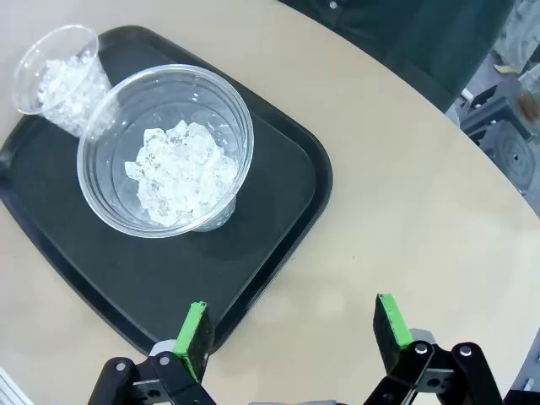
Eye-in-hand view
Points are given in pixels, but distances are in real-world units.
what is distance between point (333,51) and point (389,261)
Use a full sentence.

Measured point to point, point (333,51) and point (389,261) are 10.0 in apart.

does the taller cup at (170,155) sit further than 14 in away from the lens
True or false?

false

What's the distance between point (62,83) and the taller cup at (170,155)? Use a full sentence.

The direct distance between point (62,83) and the taller cup at (170,155) works out to 6.2 in.

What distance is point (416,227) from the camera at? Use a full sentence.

From the lens, point (416,227) is about 11.6 in away.

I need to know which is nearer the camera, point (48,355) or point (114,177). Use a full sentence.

Weighing point (48,355) against point (114,177) for camera distance, the nearer is point (114,177).

